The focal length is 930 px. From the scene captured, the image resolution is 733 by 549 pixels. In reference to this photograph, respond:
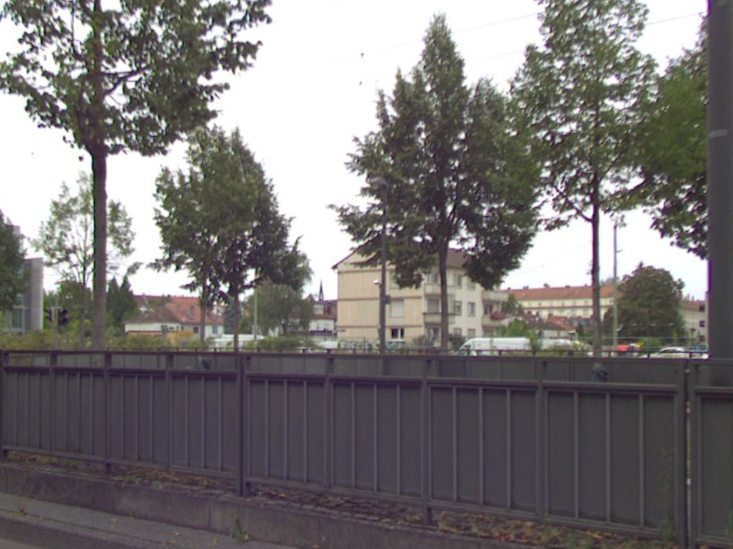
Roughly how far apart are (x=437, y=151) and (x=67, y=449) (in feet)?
81.8

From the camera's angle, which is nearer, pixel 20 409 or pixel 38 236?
pixel 20 409

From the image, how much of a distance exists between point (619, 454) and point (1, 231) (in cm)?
5038

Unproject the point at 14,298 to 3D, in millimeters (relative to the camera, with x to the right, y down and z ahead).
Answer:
(-20017, 1293, 50744)

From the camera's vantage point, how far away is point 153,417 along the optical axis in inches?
260

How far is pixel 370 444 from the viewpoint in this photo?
5.49 meters

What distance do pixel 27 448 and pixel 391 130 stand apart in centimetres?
2556

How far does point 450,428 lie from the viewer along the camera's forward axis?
17.2ft

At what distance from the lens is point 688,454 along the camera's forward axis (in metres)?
4.54

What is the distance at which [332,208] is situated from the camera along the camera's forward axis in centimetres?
3319

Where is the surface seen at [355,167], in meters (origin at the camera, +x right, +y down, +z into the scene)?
(-0.44, -3.28, 29.93)

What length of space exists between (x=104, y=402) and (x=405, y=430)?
107 inches

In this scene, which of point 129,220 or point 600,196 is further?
point 129,220

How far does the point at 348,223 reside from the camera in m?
33.3

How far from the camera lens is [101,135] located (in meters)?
7.36

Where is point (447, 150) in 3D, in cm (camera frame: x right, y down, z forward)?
(248, -382, 3033)

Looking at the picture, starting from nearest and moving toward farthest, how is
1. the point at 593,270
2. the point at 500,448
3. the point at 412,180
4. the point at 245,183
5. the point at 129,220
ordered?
the point at 500,448
the point at 593,270
the point at 245,183
the point at 412,180
the point at 129,220

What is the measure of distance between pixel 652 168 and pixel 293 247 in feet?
77.2

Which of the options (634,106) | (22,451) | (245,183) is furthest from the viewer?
(245,183)

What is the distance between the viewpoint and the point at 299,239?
39.3 meters

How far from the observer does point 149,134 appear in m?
7.96

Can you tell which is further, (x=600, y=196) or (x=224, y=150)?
(x=224, y=150)

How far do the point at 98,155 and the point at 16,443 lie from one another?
98.8 inches
